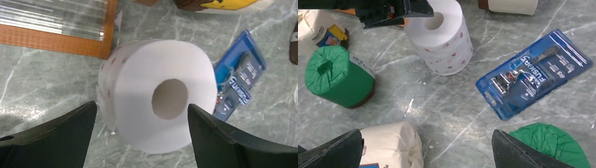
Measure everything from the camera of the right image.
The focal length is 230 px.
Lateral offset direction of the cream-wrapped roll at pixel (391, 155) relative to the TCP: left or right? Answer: left
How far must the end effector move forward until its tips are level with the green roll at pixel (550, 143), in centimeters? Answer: about 7.4 centimeters
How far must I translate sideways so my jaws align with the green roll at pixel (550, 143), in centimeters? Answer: 15.5 centimeters right
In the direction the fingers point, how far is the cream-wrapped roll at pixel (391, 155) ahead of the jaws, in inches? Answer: about 3.7 inches
